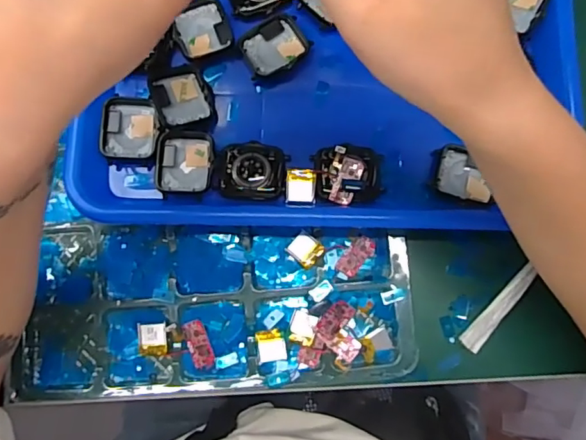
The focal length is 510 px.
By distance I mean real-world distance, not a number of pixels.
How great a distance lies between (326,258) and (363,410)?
0.193 m

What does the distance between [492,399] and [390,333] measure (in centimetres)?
47.3

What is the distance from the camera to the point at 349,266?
341 mm

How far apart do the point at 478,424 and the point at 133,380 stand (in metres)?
0.390

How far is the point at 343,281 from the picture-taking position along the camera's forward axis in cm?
33.8

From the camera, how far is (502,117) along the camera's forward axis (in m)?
0.193

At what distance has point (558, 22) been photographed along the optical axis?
1.129ft

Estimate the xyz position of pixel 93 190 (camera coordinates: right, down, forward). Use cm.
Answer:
(-12.6, -1.9, 32.3)

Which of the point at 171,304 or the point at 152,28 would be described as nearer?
the point at 152,28

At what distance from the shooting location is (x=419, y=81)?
186mm

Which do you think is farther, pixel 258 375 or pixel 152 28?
pixel 258 375

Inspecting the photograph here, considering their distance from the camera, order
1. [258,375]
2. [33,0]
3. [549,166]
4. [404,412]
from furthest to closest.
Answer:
[404,412] > [258,375] > [549,166] > [33,0]

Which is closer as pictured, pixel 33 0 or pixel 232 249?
pixel 33 0

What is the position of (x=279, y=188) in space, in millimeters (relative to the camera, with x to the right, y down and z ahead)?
(-9, -20, 335)

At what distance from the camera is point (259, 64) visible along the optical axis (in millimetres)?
344

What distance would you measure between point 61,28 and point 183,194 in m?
0.191

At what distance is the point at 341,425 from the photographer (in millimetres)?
445

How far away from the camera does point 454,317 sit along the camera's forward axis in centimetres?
34.4

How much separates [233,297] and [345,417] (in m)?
0.197

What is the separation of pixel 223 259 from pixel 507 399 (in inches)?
21.92

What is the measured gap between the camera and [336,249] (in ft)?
1.127

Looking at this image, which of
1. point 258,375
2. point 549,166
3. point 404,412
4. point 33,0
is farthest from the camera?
point 404,412

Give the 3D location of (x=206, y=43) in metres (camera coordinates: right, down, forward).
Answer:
(-0.059, -0.121, 0.350)
